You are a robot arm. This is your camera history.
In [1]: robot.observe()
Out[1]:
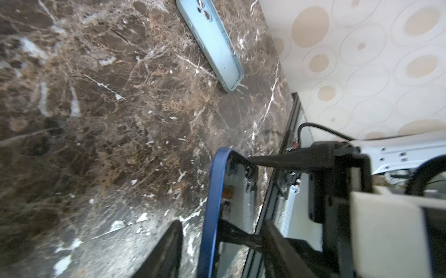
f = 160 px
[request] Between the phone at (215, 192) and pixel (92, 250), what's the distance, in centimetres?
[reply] about 12.2 centimeters
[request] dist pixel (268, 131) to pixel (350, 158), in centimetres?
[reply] about 24.9 centimeters
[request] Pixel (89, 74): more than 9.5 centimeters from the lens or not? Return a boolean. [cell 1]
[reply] true
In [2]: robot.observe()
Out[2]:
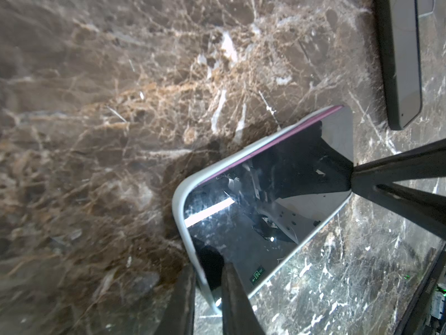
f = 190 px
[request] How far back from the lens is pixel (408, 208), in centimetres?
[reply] about 14.2 centimeters
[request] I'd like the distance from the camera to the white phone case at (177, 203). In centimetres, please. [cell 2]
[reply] about 8.4 centimeters
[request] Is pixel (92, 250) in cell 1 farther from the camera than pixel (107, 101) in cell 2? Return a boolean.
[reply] true
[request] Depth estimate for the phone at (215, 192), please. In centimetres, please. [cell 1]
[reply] about 8.1 centimeters
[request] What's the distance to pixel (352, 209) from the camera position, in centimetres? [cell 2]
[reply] about 18.9 centimeters
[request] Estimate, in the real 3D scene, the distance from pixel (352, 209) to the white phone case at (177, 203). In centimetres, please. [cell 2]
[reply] about 17.9 centimeters
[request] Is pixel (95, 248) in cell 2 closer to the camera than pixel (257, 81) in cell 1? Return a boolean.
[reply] true
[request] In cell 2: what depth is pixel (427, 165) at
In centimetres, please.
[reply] about 12.6 centimeters
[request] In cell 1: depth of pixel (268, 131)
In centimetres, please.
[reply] about 38.5 centimeters
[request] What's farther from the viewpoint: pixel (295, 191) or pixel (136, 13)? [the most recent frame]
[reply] pixel (295, 191)
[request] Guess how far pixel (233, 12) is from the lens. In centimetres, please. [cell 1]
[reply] about 33.7 centimeters
